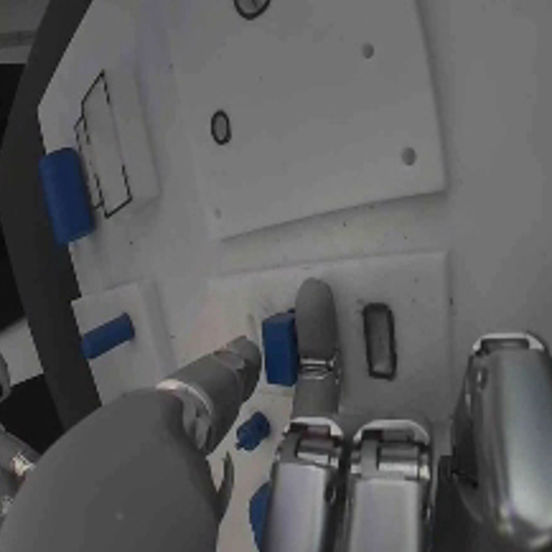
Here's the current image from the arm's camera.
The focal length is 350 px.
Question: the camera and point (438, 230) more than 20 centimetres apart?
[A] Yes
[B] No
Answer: [B] No

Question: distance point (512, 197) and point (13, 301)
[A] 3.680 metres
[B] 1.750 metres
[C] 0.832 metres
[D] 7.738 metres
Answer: [B] 1.750 metres

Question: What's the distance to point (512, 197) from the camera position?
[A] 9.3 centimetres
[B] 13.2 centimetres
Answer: [A] 9.3 centimetres

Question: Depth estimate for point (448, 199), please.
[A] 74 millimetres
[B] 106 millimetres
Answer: [B] 106 millimetres

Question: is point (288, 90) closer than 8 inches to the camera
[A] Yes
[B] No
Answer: [A] Yes

